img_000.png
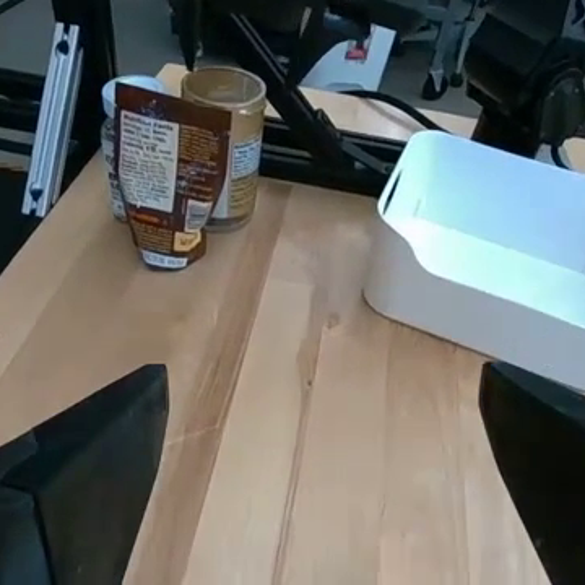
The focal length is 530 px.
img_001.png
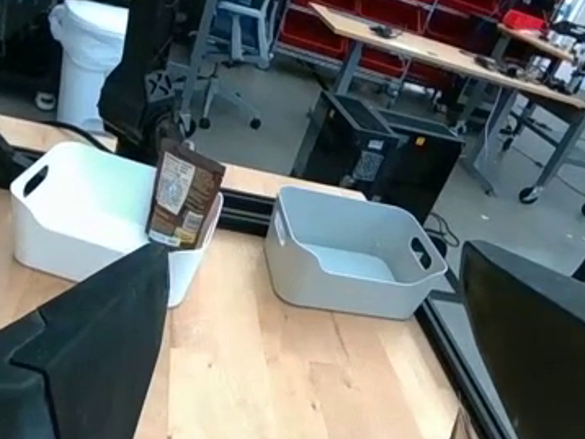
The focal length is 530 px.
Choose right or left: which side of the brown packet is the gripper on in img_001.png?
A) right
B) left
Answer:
A
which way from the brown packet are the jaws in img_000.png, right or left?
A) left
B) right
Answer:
B
